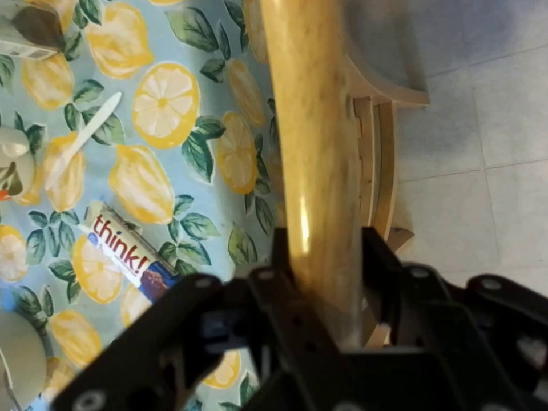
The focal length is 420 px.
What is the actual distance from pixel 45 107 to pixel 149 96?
0.149 metres

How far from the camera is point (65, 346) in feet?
1.620

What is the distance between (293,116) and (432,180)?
3.279 feet

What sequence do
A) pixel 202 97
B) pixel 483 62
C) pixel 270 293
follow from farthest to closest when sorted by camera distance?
pixel 483 62
pixel 202 97
pixel 270 293

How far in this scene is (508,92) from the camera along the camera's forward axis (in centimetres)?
95.8

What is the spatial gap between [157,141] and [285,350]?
341 mm

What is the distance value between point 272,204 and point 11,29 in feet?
0.998

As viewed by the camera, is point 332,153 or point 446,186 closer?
point 332,153

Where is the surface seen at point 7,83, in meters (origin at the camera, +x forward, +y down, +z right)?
(0.473, -0.144, -0.312)

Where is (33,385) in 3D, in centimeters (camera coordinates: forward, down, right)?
(47.3, 21.0, -28.0)

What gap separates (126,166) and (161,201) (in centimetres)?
5.4

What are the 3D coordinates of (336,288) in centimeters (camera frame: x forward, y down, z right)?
(12.8, 2.5, 1.9)

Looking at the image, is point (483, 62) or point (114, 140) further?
point (483, 62)

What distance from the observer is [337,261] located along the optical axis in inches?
5.02

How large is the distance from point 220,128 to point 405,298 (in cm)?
28.7

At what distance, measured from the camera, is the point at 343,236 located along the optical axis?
127mm

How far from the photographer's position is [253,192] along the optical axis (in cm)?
41.9

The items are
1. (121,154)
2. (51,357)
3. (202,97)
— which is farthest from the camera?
(51,357)

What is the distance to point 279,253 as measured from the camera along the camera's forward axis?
14.3cm

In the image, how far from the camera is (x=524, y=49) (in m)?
0.936

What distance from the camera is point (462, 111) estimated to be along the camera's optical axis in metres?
1.002

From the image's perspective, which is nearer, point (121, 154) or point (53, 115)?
point (121, 154)

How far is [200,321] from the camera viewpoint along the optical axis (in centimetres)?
11.0
